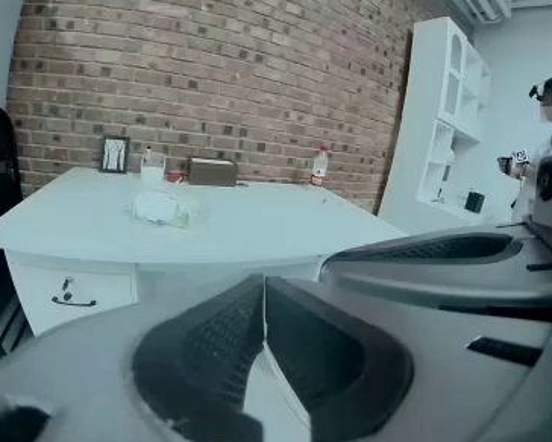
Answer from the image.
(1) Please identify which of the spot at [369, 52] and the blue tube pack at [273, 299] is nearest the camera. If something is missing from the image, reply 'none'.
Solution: none
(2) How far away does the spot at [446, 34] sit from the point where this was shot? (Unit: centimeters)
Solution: 89.4cm.
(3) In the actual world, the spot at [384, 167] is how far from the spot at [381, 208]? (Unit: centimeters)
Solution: 28.2cm.
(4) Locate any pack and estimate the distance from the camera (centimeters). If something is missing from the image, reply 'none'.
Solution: [159, 210], 51.4cm
